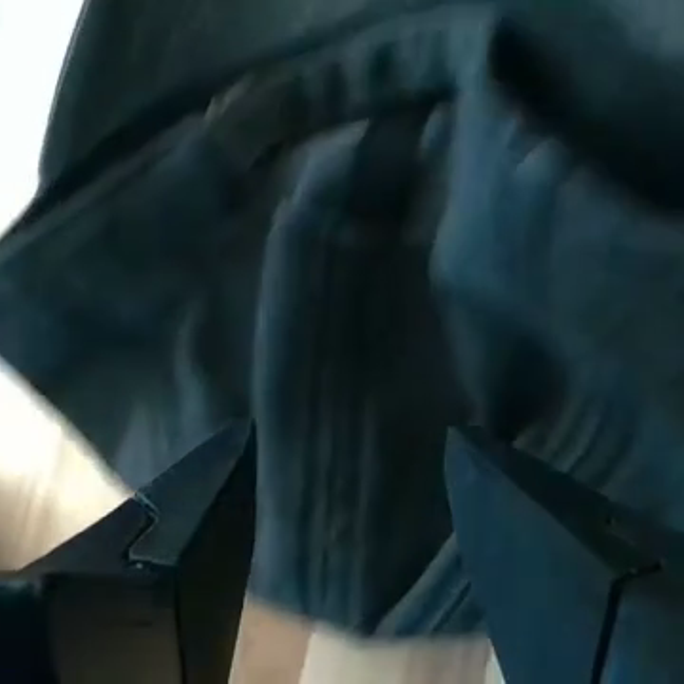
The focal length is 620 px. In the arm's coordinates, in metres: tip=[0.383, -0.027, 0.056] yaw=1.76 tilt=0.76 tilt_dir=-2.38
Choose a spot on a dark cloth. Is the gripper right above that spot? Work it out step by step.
Dark cloth: pixel (494, 285)
Where the gripper would land: (434, 469)
Error right in the picture ~ 0.020 m
Error up in the picture ~ 0.039 m
Picture right, in the arm's axes = (cos(yaw), sin(yaw)) = (cos(1.76), sin(1.76)) = (-0.188, 0.982)
Picture up, in the arm's axes = (-sin(yaw), cos(yaw)) = (-0.982, -0.188)
Move = error right * picture right + error up * picture up = 0.020 * (-0.188, 0.982) + 0.039 * (-0.982, -0.188) = (-0.042, 0.012) m
Target = tip + move = (0.383, -0.027) + (-0.042, 0.012) = (0.341, -0.015) m
Distance to move = sqrt((-0.042)**2 + 0.012**2) = 0.044 m
Lined up (within 0.02 m)? 0.044 >= 0.02, so no
